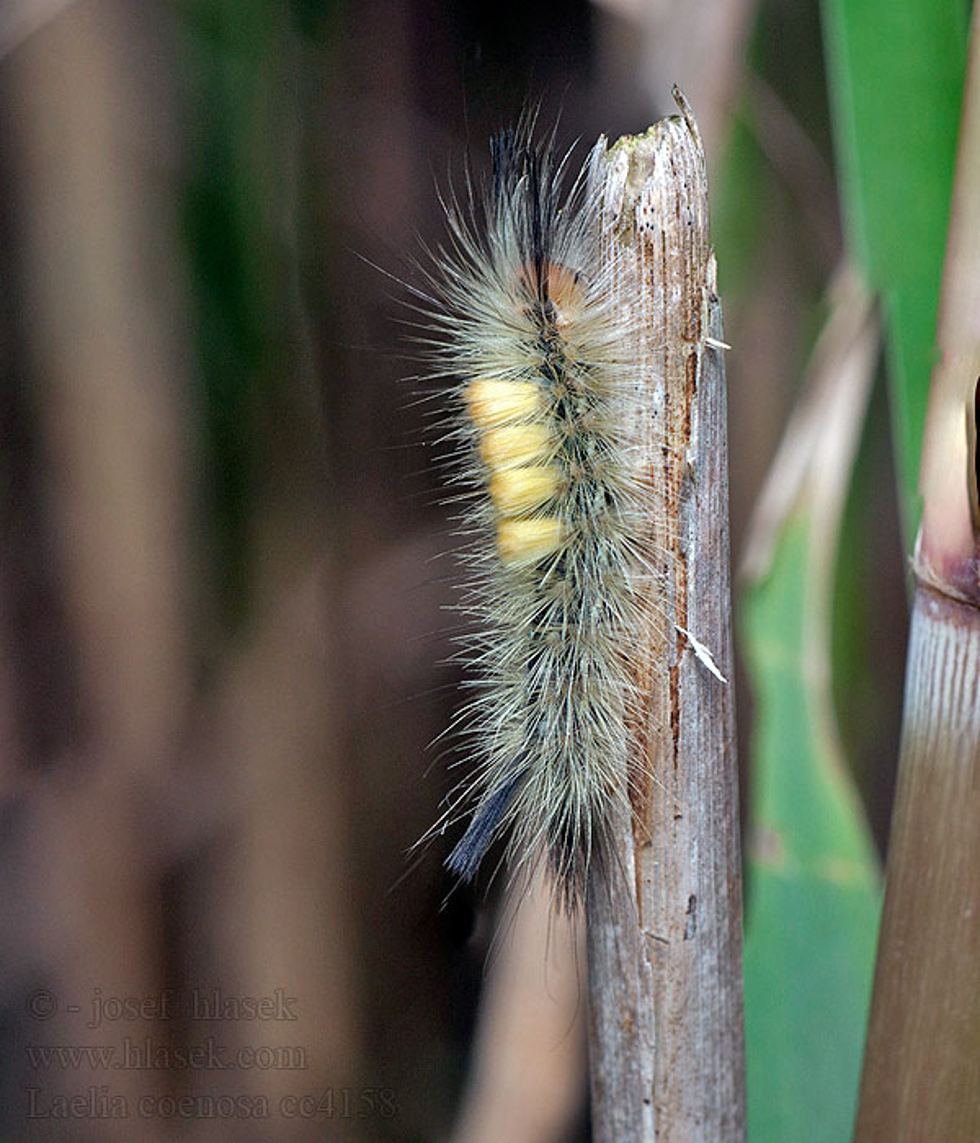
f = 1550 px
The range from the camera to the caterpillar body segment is 7.3 cm.
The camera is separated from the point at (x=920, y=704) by 6.4 cm.
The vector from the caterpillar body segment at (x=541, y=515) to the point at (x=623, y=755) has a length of 1.2 cm.
